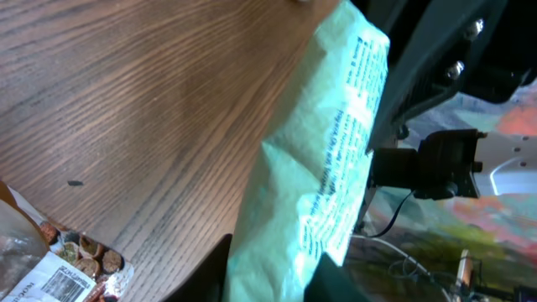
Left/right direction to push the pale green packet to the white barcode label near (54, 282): left.
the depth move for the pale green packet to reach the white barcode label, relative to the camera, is farther
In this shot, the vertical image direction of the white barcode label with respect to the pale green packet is down.
